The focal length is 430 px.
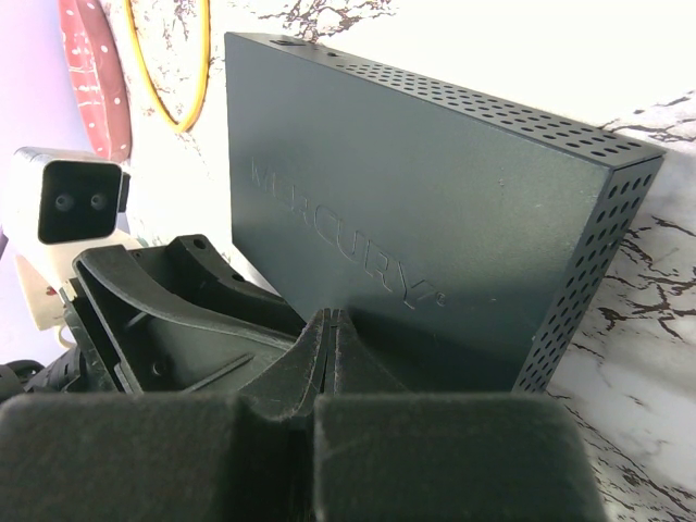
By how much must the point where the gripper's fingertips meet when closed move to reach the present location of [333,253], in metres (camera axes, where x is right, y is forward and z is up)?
(0.000, -0.004, 0.023)

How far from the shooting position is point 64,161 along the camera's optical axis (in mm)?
195

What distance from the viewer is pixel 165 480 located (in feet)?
0.098

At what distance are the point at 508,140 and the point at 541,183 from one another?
0.035 feet

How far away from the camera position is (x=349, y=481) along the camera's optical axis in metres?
0.030

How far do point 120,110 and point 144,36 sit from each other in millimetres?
119

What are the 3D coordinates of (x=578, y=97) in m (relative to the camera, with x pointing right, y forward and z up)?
(0.051, 0.095, 0.037)

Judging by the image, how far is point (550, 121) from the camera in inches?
3.62

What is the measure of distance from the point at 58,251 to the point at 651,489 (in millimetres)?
248

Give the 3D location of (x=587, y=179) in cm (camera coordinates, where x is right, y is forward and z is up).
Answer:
(4.1, 7.3, 1.4)

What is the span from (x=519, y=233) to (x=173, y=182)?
1.146 feet

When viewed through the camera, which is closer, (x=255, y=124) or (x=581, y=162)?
(x=581, y=162)

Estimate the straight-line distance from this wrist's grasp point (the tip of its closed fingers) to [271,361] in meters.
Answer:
0.040

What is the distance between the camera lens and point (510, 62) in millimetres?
105

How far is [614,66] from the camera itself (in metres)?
0.088

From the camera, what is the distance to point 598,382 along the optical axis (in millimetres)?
108

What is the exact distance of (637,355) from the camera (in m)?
0.099

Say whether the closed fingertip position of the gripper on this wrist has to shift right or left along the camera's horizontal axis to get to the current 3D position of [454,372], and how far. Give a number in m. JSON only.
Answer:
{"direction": "right", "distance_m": 0.033}

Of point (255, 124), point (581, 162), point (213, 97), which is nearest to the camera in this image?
point (581, 162)

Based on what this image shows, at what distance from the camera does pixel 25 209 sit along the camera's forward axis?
0.649 ft

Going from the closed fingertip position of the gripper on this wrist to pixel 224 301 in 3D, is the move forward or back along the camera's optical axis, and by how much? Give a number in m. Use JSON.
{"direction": "forward", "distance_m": 0.069}

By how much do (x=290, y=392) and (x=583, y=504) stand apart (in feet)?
0.189

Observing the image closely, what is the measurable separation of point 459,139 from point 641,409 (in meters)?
0.078

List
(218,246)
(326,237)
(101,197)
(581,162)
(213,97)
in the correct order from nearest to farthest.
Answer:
(581,162) < (326,237) < (101,197) < (213,97) < (218,246)

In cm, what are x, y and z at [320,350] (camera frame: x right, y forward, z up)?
(-0.8, 10.5, -2.1)

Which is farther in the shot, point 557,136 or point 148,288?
point 148,288

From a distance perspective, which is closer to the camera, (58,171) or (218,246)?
(58,171)
